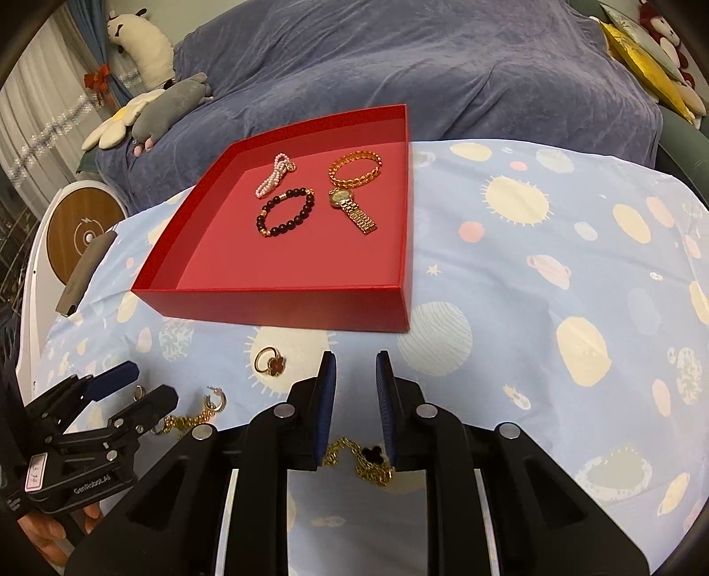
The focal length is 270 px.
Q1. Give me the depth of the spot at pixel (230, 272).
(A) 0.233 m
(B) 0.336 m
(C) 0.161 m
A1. (A) 0.233 m

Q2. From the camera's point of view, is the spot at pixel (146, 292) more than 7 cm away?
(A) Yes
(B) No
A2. (A) Yes

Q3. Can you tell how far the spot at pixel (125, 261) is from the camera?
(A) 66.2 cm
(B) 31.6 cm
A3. (B) 31.6 cm

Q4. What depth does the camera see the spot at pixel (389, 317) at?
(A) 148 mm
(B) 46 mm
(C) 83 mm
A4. (A) 148 mm

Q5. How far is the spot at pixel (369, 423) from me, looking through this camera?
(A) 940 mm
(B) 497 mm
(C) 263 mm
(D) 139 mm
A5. (D) 139 mm

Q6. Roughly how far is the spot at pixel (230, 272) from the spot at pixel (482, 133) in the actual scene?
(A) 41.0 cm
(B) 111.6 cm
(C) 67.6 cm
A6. (C) 67.6 cm

